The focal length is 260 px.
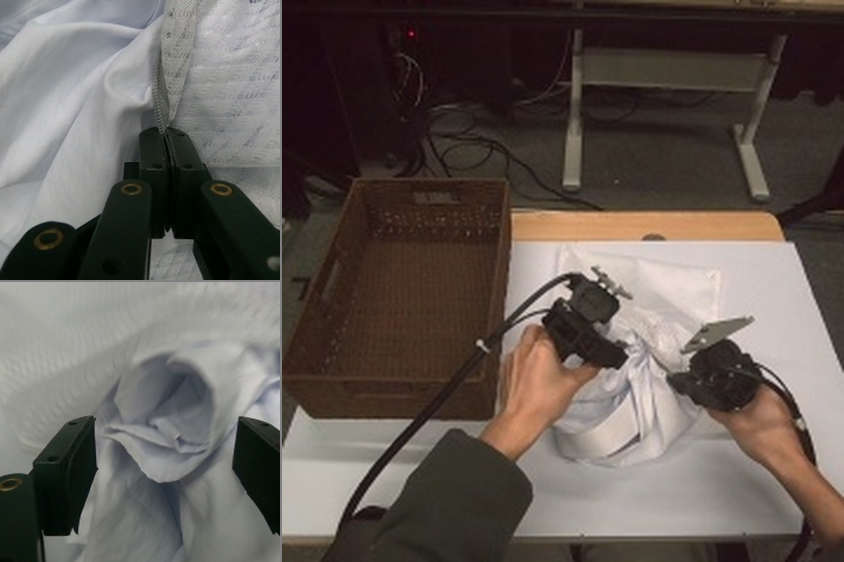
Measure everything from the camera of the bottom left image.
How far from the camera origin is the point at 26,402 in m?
0.229

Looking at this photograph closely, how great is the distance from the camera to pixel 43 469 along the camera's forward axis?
7.0cm

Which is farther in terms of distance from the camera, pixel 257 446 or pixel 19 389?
pixel 19 389

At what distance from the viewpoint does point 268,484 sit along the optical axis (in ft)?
0.256

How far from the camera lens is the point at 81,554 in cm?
19.4

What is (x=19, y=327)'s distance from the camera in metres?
0.255

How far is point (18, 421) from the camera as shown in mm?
226

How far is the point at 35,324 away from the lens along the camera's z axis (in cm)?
25.5

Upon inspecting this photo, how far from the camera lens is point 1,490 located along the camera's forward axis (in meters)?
0.065

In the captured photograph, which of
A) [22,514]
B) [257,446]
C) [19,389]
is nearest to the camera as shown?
[22,514]

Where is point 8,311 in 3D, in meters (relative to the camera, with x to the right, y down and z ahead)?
(-0.134, -0.114, 0.261)

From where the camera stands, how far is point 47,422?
0.716ft

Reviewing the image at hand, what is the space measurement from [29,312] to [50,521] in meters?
0.251

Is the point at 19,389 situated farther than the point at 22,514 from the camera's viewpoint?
Yes

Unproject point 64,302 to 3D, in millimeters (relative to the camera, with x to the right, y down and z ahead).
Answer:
(-76, -120, 258)

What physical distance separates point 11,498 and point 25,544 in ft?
0.051

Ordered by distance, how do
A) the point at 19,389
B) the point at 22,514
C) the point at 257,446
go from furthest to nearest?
1. the point at 19,389
2. the point at 257,446
3. the point at 22,514

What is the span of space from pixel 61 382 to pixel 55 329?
2.44 inches

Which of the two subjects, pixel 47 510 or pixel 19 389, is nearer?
pixel 47 510

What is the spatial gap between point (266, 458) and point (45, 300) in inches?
10.43

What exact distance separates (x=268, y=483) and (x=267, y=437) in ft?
0.046

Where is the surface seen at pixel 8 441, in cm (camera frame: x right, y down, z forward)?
(-11.4, 1.7, 22.2)

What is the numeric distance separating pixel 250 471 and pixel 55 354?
206mm
